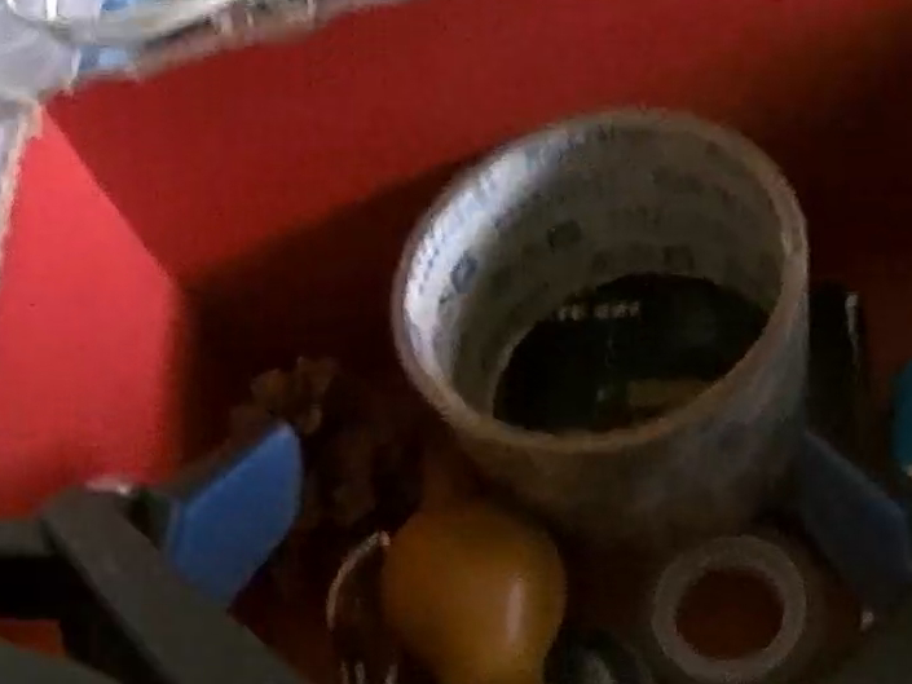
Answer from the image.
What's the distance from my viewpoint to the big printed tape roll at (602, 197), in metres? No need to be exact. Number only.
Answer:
0.22
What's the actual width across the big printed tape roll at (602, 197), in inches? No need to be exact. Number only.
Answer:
3
